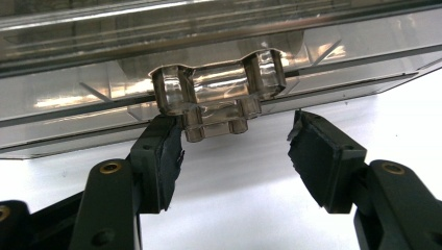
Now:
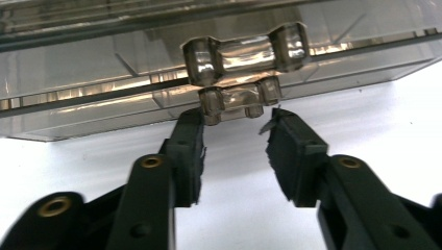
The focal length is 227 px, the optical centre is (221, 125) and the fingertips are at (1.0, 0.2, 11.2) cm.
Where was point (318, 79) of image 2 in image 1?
[301, 92]
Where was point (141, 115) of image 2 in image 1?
[121, 130]
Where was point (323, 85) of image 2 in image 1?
[307, 99]
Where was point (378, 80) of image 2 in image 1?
[363, 94]
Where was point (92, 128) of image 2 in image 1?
[71, 145]
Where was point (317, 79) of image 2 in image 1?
[300, 92]
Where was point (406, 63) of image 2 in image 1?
[389, 76]
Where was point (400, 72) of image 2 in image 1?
[385, 86]
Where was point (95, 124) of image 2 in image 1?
[73, 140]
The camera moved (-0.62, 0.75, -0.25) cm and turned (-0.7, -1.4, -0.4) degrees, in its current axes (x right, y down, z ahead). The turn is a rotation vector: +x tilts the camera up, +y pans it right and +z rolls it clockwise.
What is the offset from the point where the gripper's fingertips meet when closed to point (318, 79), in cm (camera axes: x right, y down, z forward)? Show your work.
Same point in image 1: (301, 92)
Lens distortion: small
Without the rotation = (301, 92) rotated by (0.7, 1.4, 0.4) degrees = (308, 89)
Disparity in x = 308 - 318 = -10 px
Pixels from centre = 308 - 221 = 87 px
Depth = (focal length × move right - pixels from centre × move ahead) / disparity = (227 × (-0.62) - 87 × (-0.25)) / (-10) = (-140.74 - (-21.75)) / (-10) = -118.99 / (-10) = 11.9 cm
Right of the camera = (x - centre x) × depth / focal length = (318 - 221) × 11.9 / 227 = 5.1 cm
Down from the camera = (y - centre y) × depth / focal length = (79 - 125) × 11.9 / 227 = -2.4 cm
From the fingertips = (right, down, depth) - fingertips = (5.1, -2.4, 11.9) - (1.0, 0.2, 11.2) = (4.1, -2.6, 0.7) cm
If I closed now, would that point be between the fingertips? no
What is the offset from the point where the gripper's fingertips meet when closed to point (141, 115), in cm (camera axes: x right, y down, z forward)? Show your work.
Same point in image 1: (121, 130)
Lens distortion: small
Without the rotation = (121, 130) rotated by (0.7, 1.4, 0.4) degrees = (128, 127)
Disparity in x = 128 - 141 = -13 px
Pixels from centre = 128 - 221 = -93 px
Depth = (focal length × move right - pixels from centre × move ahead) / disparity = (227 × (-0.62) - (-93) × (-0.25)) / (-13) = (-140.74 - 23.25) / (-13) = -163.99 / (-13) = 12.6 cm
Right of the camera = (x - centre x) × depth / focal length = (141 - 221) × 12.6 / 227 = -4.4 cm
Down from the camera = (y - centre y) × depth / focal length = (115 - 125) × 12.6 / 227 = -0.6 cm
From the fingertips = (right, down, depth) - fingertips = (-4.4, -0.6, 12.6) - (1.0, 0.2, 11.2) = (-5.4, -0.8, 1.4) cm
If I closed now, would that point be between the fingertips? no
